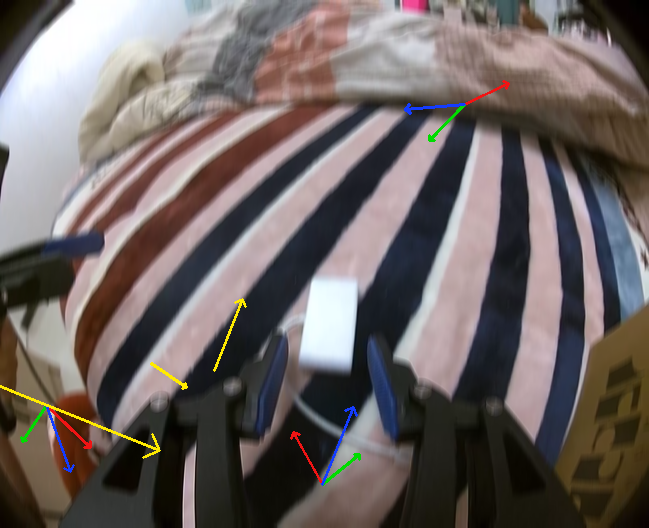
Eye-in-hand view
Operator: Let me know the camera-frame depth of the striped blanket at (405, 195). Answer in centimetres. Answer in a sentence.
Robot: The picture puts the striped blanket at (405, 195) at a depth of 18.9 cm.
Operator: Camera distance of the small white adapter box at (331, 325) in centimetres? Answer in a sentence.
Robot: The scene depth at the small white adapter box at (331, 325) is 12.7 cm.
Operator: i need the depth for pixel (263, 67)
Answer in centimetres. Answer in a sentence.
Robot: From where the picture was taken, pixel (263, 67) is about 31.8 cm away.
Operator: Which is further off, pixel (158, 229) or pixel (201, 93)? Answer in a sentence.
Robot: Of pixel (158, 229) and pixel (201, 93), the one sitting further away is pixel (201, 93).
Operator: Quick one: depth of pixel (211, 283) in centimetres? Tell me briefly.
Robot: The range from the camera to pixel (211, 283) is 16.7 cm.
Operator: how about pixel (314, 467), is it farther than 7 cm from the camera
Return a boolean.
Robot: true
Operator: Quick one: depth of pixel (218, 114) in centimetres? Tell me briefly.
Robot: In camera coordinates, pixel (218, 114) has a depth of 37.6 cm.
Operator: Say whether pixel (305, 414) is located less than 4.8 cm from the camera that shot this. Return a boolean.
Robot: false
